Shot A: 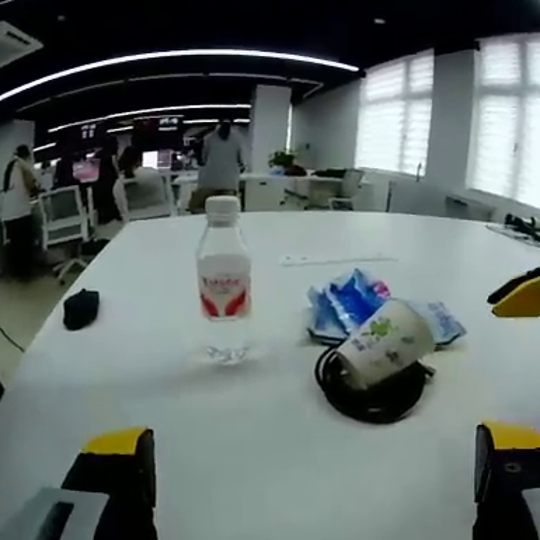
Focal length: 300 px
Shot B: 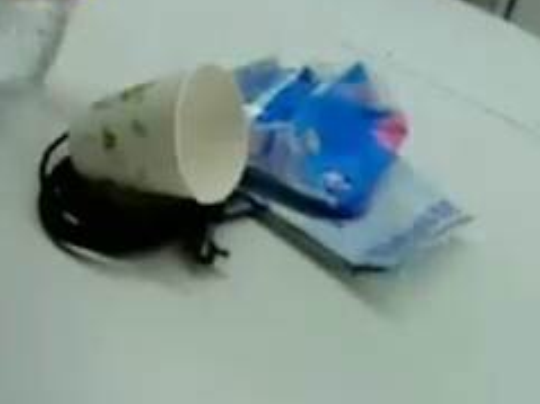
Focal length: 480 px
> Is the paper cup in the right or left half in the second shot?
left
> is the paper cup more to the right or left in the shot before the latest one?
right
